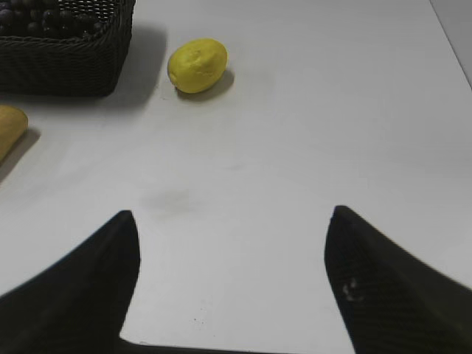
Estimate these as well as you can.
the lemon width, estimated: 81 mm
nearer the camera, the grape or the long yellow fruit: the long yellow fruit
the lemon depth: 435 mm
